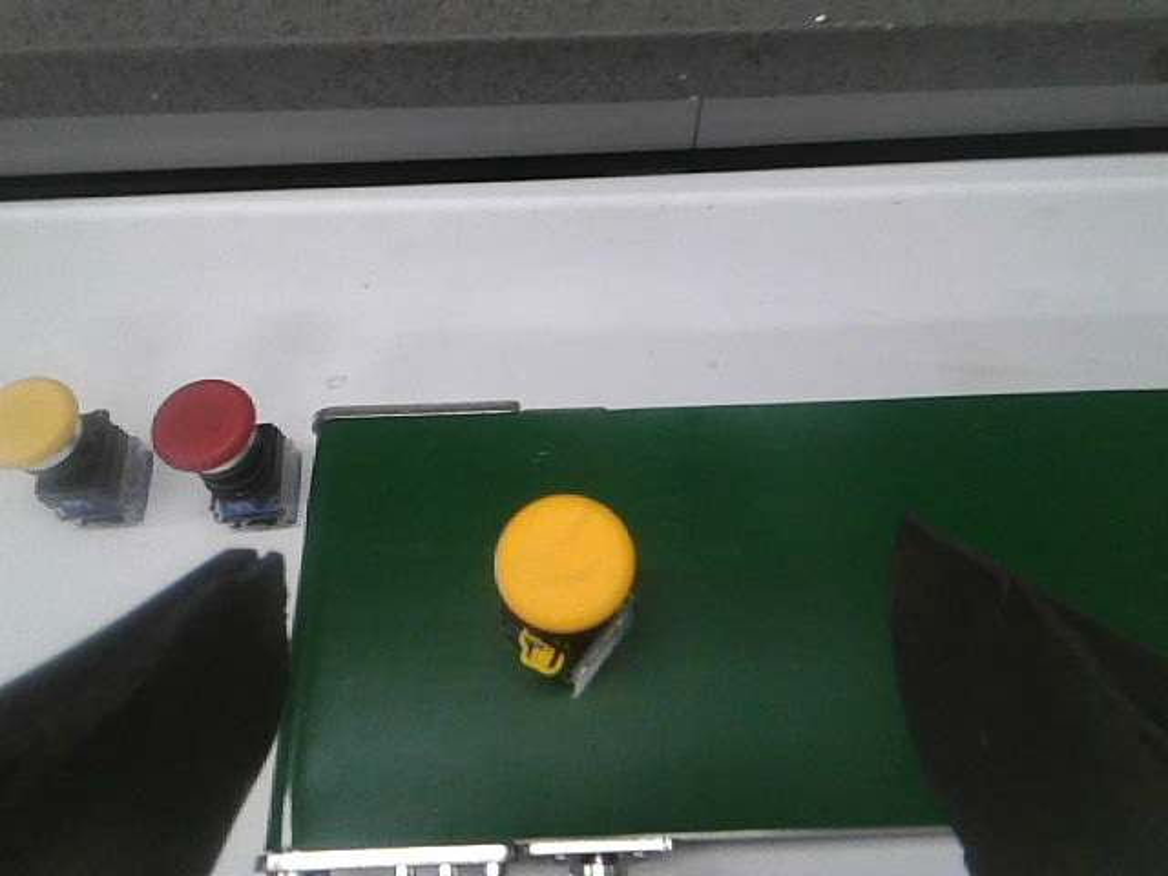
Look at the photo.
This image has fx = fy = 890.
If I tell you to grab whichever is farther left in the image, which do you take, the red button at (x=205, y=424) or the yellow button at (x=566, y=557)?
The red button

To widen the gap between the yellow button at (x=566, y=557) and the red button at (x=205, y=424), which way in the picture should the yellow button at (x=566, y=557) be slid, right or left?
Right

